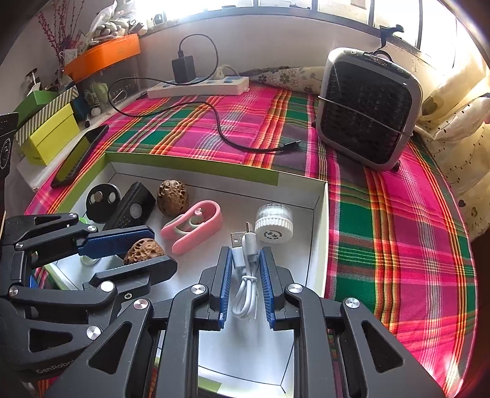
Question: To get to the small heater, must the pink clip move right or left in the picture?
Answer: right

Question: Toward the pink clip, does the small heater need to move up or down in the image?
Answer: down

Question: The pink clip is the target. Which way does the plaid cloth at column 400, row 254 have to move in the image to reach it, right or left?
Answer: left

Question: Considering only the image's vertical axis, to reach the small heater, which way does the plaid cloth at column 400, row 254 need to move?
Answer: up

